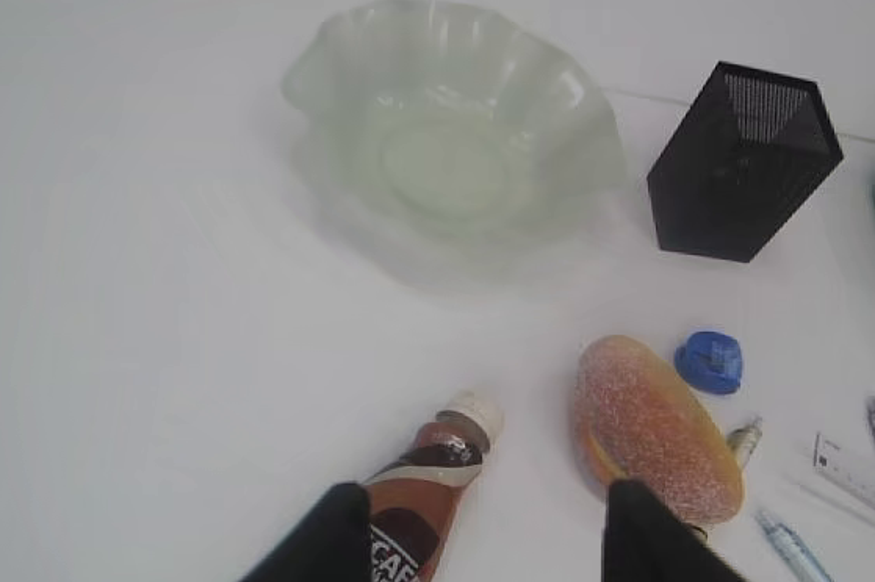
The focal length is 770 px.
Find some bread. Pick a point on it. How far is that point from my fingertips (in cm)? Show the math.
Where the fingertips would meet: pixel (489, 536), depth ~ 12.0 cm
Bread: pixel (639, 423), depth ~ 38.8 cm
Forward = object depth - fingertip depth = 38.8 - 12.0 = 26.8 cm
Right of the fingertips ~ 8.1 cm
Down from the fingertips ~ 1.3 cm
Total distance = sqrt(forward**2 + right**2 + down**2) = sqrt(26.8**2 + 8.1**2 + 1.3**2) = 28.0 cm
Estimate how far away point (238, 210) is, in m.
0.466
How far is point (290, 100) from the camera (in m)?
0.463
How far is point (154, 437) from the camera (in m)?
0.381
